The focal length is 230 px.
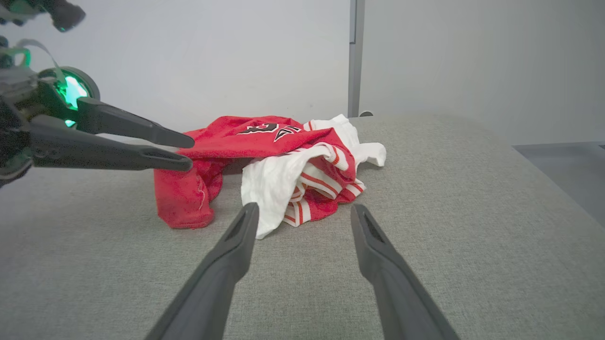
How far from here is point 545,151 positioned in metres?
0.835

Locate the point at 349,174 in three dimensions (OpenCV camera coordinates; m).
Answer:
(0.049, 0.005, 0.243)

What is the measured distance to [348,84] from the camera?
637mm

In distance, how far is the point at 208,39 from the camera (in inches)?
21.64

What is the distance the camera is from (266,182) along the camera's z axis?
0.784ft

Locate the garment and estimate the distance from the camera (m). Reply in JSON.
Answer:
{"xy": [264, 141], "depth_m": 0.301}

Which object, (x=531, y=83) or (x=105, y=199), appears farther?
(x=531, y=83)

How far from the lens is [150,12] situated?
0.511m

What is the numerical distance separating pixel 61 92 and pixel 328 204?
255 millimetres

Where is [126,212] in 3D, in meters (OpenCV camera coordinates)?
(-0.221, 0.054, 0.291)

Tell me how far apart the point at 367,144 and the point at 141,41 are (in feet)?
1.929

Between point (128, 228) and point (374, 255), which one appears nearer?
point (374, 255)

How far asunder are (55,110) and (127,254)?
0.155 metres

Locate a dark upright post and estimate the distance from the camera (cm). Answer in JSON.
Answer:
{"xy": [354, 56], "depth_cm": 59.9}

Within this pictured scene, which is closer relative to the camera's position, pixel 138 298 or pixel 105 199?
pixel 138 298

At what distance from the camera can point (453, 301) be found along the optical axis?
18.5 centimetres

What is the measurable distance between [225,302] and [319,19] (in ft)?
1.998

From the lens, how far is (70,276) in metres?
0.230

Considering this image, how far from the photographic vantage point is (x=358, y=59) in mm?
606
